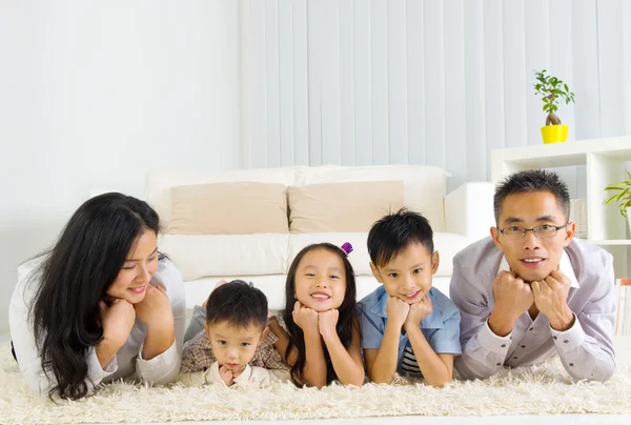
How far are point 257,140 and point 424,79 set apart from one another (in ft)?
3.79

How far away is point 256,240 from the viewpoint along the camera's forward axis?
2.56 metres

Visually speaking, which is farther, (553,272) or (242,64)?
(242,64)

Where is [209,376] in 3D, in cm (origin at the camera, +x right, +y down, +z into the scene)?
(-25, 39, 154)

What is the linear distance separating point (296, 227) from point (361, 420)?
1873mm

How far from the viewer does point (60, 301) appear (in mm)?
1374

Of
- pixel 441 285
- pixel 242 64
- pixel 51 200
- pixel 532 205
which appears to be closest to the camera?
pixel 532 205

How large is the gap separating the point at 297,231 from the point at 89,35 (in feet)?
5.35

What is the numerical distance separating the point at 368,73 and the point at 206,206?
1.45 meters

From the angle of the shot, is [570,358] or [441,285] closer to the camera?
[570,358]

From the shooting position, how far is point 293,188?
321 centimetres

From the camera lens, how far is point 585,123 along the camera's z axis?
3.37 meters

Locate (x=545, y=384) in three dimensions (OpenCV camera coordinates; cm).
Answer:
(53, 39, 150)

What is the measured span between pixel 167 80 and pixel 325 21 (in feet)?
3.37

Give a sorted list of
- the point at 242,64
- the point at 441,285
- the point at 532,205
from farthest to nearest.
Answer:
the point at 242,64 → the point at 441,285 → the point at 532,205

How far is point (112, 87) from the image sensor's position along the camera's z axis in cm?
364

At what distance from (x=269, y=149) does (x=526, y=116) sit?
159 centimetres

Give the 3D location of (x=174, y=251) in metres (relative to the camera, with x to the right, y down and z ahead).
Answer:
(-0.55, 0.15, 2.54)

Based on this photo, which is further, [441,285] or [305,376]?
[441,285]

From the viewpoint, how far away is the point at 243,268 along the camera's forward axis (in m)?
2.52

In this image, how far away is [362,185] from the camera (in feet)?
10.1

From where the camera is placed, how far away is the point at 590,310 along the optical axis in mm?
1530

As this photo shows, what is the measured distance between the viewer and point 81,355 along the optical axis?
1394 mm
